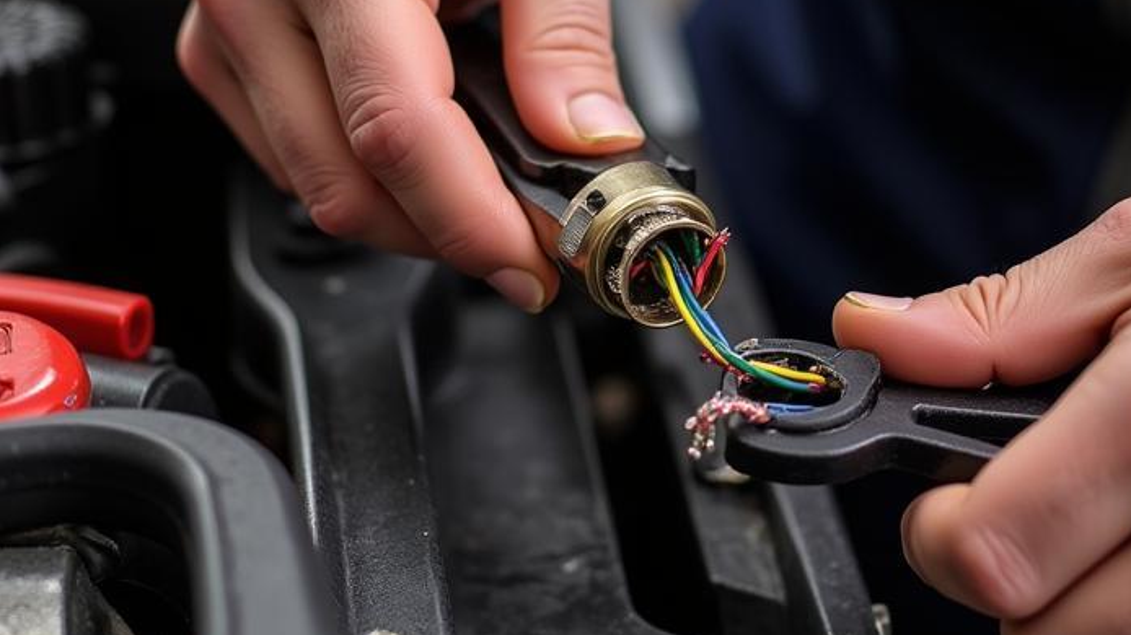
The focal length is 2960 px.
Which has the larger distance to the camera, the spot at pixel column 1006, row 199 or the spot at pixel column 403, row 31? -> spot at pixel column 1006, row 199
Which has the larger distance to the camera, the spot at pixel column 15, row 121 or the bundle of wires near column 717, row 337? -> spot at pixel column 15, row 121
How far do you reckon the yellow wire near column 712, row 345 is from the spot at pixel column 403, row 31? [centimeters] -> 10.6
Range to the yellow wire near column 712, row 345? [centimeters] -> 62.0
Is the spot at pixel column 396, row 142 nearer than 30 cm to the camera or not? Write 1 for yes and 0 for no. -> 0
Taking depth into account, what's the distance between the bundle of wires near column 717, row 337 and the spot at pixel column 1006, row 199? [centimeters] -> 27.0
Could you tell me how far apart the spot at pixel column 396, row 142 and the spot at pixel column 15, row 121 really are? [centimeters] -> 12.7
